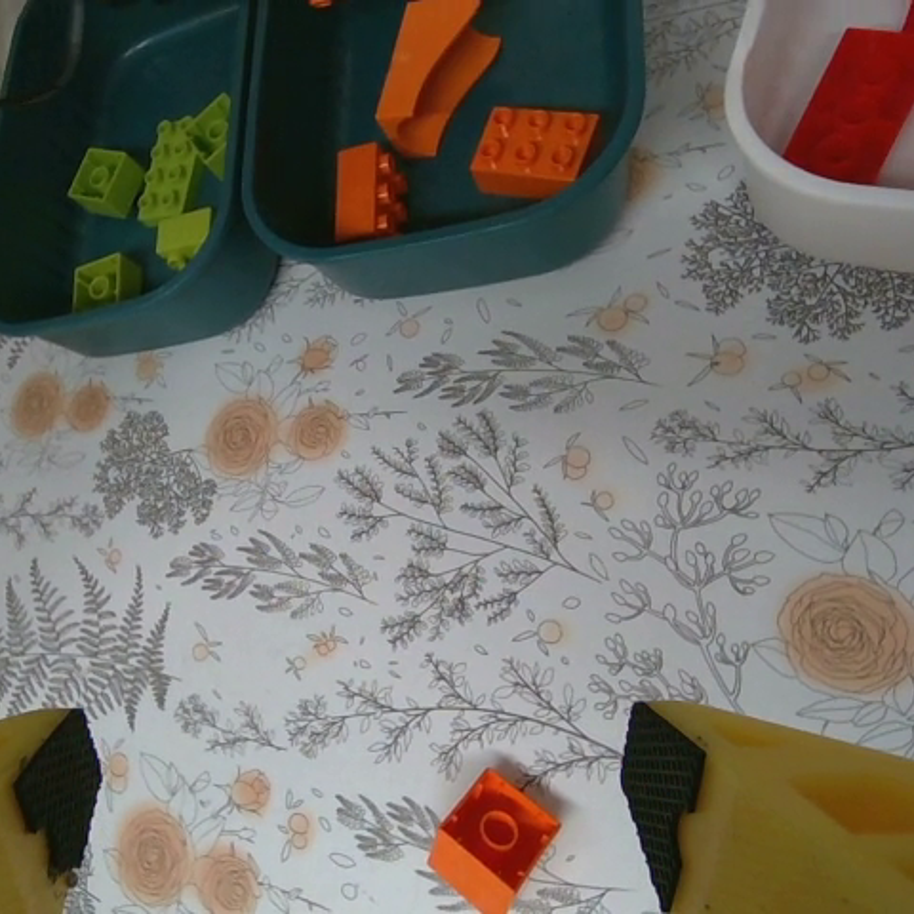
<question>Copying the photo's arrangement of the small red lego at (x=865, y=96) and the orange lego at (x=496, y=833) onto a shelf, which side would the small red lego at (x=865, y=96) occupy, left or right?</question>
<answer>right</answer>
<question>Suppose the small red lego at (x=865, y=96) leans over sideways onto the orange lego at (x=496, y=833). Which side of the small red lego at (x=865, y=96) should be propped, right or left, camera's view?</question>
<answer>left</answer>
